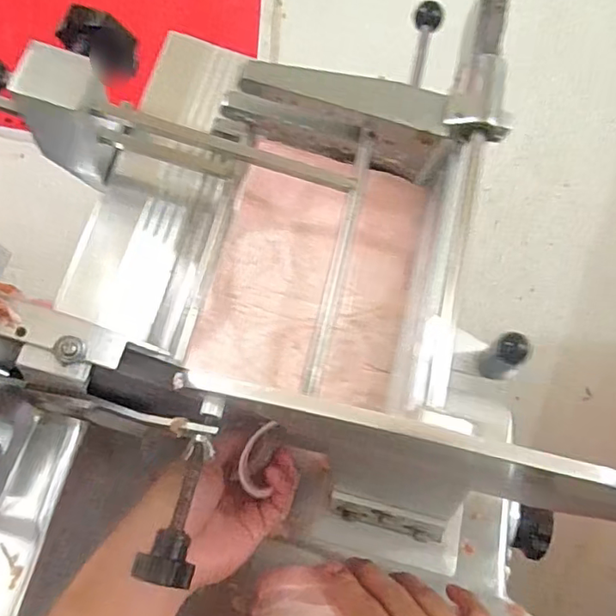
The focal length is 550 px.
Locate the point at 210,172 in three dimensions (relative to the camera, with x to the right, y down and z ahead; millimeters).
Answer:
(-94, -130, 531)

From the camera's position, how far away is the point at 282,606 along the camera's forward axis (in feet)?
1.286

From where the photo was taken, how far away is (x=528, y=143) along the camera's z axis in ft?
2.490

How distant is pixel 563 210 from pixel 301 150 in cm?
45.4

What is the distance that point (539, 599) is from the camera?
1113 millimetres

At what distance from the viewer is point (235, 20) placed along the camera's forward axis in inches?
31.79

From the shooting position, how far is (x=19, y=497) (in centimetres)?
34.5

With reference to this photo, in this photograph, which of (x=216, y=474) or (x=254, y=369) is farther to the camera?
(x=254, y=369)

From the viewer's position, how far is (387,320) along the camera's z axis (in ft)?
1.558

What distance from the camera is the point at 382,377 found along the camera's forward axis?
0.462 meters

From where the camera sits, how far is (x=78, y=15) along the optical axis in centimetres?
45.1

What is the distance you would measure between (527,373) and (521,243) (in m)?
0.214

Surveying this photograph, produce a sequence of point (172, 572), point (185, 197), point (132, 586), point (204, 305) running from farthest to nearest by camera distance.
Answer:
point (185, 197) → point (204, 305) → point (132, 586) → point (172, 572)

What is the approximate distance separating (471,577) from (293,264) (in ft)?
1.029

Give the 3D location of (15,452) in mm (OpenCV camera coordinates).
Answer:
(-178, 88, 343)

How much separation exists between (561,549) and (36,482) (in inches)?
42.72

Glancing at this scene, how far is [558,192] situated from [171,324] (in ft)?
1.891

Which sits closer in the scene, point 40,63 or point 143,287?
point 40,63

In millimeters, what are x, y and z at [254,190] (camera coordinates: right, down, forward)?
(-49, -108, 508)

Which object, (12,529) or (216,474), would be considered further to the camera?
(216,474)

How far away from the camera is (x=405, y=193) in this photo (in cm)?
50.8

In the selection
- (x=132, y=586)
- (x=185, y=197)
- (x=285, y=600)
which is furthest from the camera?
(x=185, y=197)
